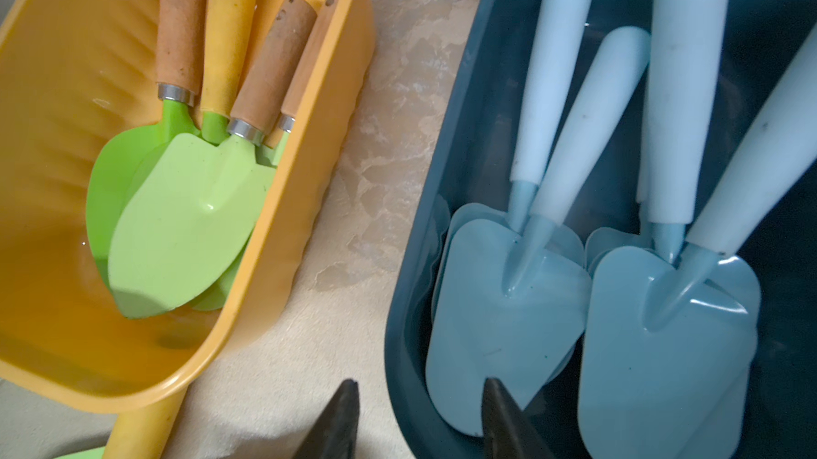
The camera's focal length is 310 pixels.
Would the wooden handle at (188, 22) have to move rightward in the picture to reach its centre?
yes
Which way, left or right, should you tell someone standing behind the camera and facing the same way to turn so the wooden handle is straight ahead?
left
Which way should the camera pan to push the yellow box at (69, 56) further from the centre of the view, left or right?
right
